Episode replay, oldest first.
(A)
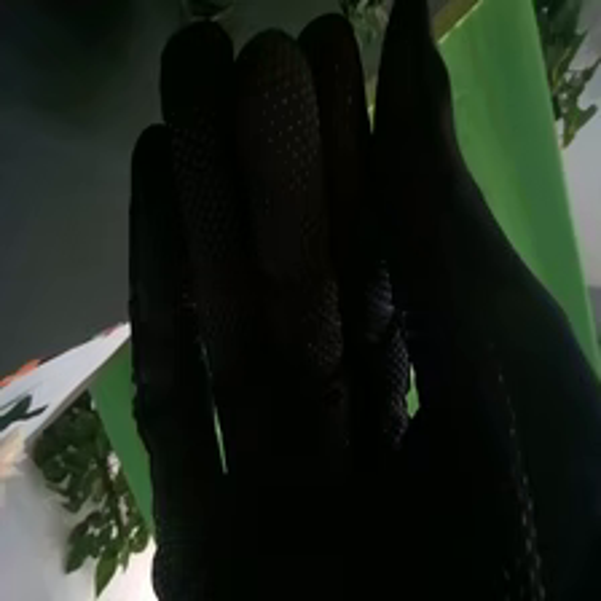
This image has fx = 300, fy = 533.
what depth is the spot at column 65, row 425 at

Maybe 2.55 m.

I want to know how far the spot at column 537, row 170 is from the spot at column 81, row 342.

1.50 m

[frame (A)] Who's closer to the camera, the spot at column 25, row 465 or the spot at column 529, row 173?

That's the spot at column 529, row 173.

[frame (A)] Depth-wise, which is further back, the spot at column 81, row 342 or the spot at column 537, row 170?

The spot at column 537, row 170 is more distant.

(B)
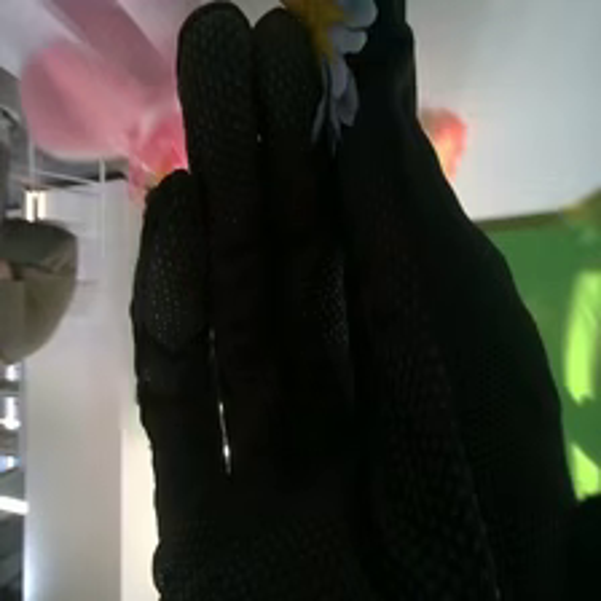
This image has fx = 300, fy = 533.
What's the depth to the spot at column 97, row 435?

Somewhere near 2.56 m.

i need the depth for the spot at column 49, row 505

Close to 2.59 m.

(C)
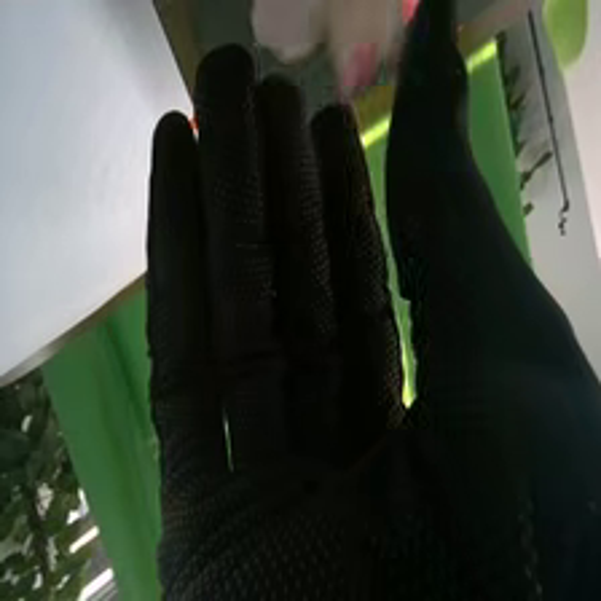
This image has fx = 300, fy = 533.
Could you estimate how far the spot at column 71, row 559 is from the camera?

2.44 m, roughly.

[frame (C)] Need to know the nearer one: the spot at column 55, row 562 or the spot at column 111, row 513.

Closer: the spot at column 111, row 513

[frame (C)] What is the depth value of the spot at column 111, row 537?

Estimated at 1.16 m.

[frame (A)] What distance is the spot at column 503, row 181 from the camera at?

1.22 m from the camera.

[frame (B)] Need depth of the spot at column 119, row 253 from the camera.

I'd say 2.57 m.

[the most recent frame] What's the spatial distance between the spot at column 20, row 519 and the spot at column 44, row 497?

Roughly 0.14 m in a straight line.

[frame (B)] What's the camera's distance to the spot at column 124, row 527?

2.54 m from the camera.

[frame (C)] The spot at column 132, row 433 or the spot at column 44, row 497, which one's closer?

Should be the spot at column 132, row 433.

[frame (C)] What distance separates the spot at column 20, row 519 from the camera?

Estimated at 2.24 m.

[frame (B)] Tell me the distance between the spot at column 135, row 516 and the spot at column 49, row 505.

Roughly 0.75 m.

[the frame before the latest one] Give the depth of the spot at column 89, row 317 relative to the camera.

About 2.57 m.

